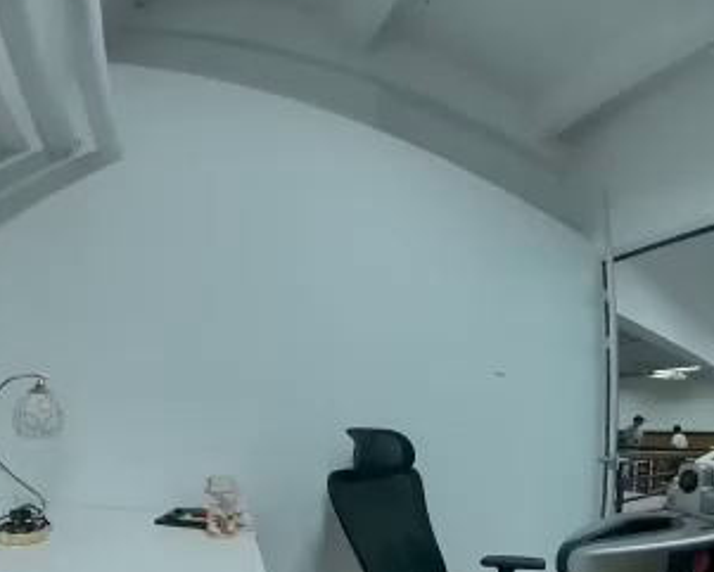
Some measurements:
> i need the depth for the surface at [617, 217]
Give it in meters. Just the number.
2.054
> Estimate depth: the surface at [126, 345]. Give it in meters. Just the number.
1.145
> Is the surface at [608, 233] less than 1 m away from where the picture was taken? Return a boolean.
False
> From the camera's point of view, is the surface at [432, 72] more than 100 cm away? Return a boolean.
True
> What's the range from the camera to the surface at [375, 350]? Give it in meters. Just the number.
1.423
